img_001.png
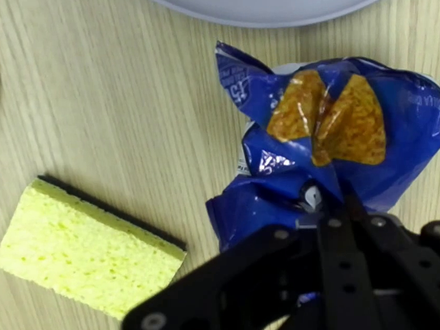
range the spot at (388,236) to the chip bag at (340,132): 0.047 m
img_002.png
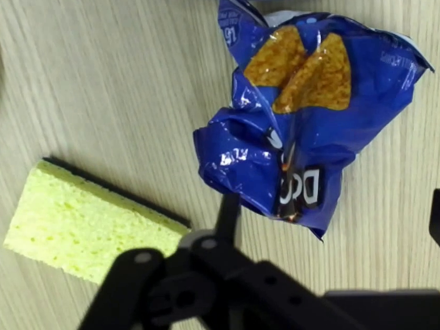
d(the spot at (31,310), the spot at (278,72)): 0.284 m
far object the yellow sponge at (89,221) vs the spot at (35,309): the spot at (35,309)
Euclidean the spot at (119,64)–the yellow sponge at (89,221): 0.106 m
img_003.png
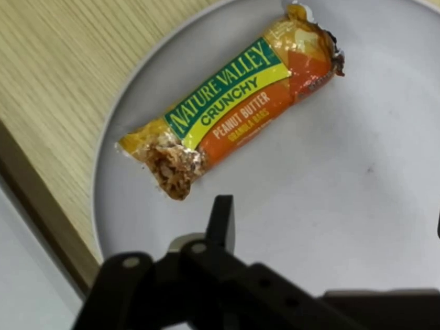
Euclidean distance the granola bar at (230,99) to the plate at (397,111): 0.100 m
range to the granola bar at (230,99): 0.196 m
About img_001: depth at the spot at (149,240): 0.263 m
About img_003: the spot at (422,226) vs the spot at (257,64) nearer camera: the spot at (257,64)
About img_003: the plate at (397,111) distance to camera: 0.214 m
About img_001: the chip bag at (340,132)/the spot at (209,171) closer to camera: the chip bag at (340,132)
